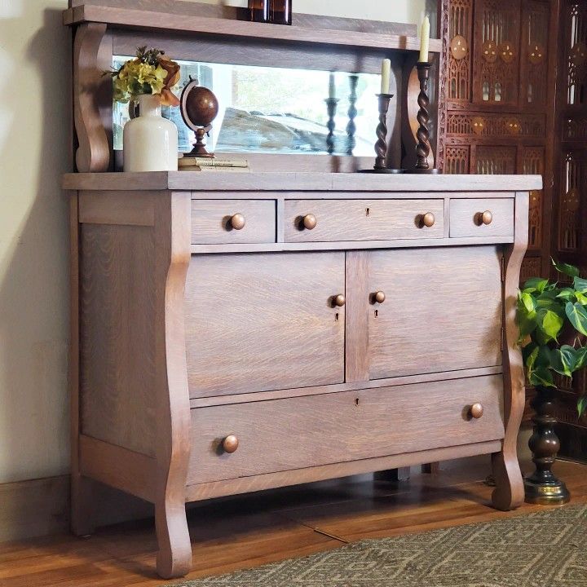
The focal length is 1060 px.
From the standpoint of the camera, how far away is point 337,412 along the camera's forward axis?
2688 millimetres

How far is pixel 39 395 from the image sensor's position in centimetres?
278

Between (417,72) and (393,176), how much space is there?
2.08 feet

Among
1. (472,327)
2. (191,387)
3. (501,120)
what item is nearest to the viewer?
(191,387)

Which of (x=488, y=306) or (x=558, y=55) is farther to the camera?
(x=558, y=55)

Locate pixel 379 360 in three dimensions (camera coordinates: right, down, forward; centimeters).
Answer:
(22, 18, 275)

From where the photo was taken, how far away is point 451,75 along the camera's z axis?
3418 millimetres

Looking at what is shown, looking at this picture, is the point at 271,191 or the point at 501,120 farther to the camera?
the point at 501,120

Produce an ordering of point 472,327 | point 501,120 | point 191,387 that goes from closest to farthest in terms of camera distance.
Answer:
point 191,387 → point 472,327 → point 501,120

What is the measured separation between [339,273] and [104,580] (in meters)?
0.93

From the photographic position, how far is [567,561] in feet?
8.41

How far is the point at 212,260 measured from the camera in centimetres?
247

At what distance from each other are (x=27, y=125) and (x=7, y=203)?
0.68 ft

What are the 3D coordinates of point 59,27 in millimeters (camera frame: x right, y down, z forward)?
(-606, -688, 2727)

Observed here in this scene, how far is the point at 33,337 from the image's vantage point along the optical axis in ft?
9.06

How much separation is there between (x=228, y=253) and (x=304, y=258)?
0.22m

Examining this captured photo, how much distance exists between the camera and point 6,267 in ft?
8.89

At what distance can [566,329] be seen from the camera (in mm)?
3102

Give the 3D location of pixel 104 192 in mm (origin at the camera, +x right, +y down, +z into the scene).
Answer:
(-468, -250, 2617)

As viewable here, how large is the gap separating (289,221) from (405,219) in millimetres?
362

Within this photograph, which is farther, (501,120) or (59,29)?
(501,120)

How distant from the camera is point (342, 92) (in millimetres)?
3158

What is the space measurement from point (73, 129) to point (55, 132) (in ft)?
0.17
